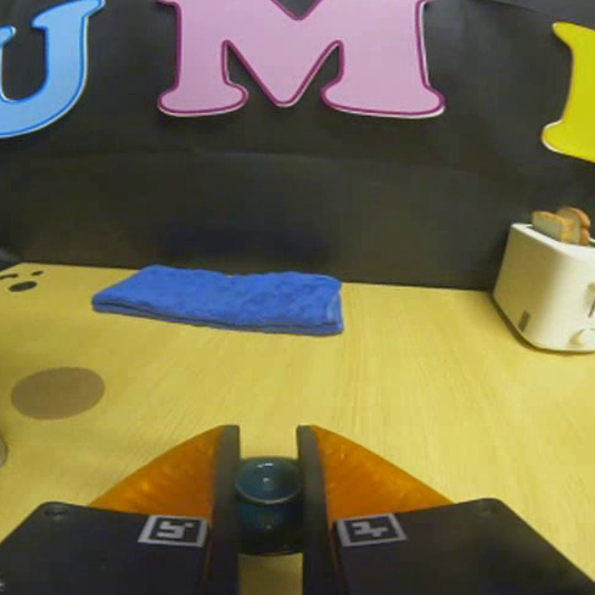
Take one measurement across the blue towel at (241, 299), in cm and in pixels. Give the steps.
Physical span ≈ 36.0 cm
Opposite edges: (100, 291), (341, 306)
Span in pixels = √((341 − 100)² + (306 − 291)²) = 241 px
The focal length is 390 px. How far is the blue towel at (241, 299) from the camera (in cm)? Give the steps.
Depth = focal length × physical span ÷ span in pixels = 390 × 36.0 ÷ 241 = 58.3 cm
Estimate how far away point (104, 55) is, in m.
0.471
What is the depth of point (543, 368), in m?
0.399
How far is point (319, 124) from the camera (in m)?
0.516
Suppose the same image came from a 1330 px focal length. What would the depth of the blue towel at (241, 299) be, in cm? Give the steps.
Depth = focal length × physical span ÷ span in pixels = 1330 × 36.0 ÷ 241 = 198.7 cm
